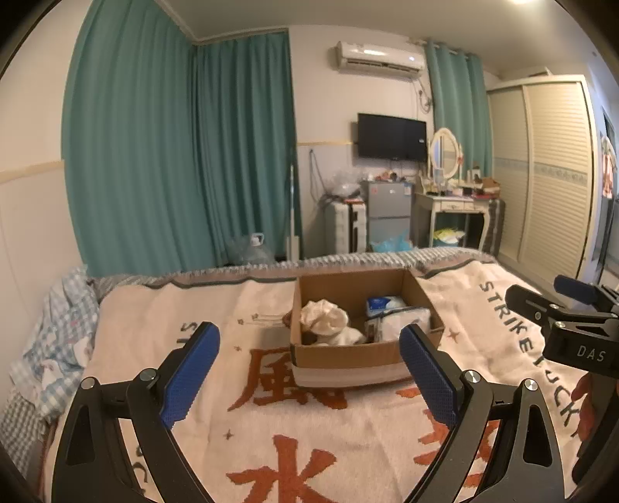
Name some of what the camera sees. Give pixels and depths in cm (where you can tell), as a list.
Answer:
- crumpled cream cloth (324, 317): 38.8 cm
- brown cardboard box (348, 354): 28.1 cm
- white pouch (404, 323)
- blue-white tissue pack (383, 304): 41.9 cm

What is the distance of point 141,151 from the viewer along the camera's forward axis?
40.02 inches

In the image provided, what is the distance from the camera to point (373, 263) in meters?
0.665

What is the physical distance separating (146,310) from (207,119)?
200.0 centimetres

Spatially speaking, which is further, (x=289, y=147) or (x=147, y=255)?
(x=289, y=147)

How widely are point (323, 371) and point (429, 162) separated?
2.344m

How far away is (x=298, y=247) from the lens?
7.474 feet

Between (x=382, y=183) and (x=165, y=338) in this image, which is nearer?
(x=165, y=338)

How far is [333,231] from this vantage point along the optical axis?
75.25 inches

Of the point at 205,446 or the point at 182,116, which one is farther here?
the point at 182,116

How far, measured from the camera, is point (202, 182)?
6.451 ft

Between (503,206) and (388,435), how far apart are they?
2606 millimetres

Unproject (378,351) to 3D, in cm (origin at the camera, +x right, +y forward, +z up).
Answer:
(9.1, 27.9, -11.5)

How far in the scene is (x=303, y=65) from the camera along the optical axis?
1694mm

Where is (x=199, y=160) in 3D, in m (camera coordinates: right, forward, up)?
(-0.979, 1.885, 0.911)

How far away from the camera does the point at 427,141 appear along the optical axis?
75.77 inches

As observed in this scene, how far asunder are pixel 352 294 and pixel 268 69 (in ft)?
7.494

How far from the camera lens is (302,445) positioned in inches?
9.70
